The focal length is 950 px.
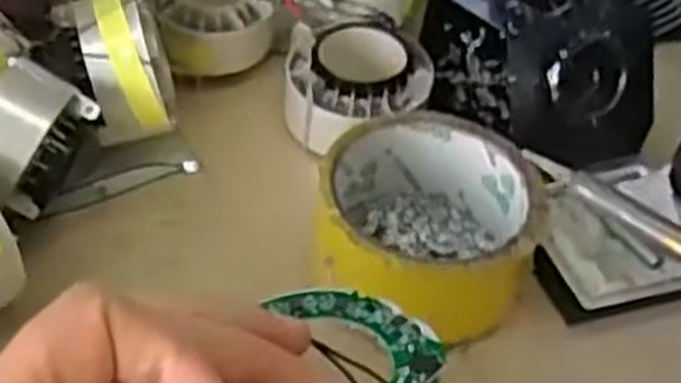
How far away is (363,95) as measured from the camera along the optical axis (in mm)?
428

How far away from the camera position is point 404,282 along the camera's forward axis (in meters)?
0.35

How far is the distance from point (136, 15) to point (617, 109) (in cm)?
20.2

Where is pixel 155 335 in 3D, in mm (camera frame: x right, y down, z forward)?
(-43, 34, 219)

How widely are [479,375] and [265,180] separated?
13.1cm

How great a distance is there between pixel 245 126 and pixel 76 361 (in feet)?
0.84

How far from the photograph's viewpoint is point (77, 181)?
0.42 metres

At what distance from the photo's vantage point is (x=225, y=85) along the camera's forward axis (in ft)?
1.56

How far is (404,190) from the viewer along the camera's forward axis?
42.7 cm

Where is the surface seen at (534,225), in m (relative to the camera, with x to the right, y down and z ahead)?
(0.070, 0.013, 0.358)

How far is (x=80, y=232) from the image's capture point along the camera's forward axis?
0.40 metres

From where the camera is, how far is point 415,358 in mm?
262

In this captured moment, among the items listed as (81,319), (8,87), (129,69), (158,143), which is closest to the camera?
(81,319)

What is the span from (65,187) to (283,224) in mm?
99

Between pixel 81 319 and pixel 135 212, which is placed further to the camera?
pixel 135 212

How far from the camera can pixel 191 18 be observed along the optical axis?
44.9cm

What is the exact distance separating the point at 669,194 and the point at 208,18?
21.8 cm

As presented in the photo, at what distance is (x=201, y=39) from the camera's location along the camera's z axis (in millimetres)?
453

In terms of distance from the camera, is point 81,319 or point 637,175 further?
point 637,175

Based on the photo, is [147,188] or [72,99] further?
[147,188]

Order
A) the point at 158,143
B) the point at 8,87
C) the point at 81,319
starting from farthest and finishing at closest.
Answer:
the point at 158,143 > the point at 8,87 > the point at 81,319

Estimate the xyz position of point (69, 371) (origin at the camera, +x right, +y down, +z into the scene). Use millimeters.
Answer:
(-61, 40, 207)

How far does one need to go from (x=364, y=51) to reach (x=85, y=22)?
0.12 m
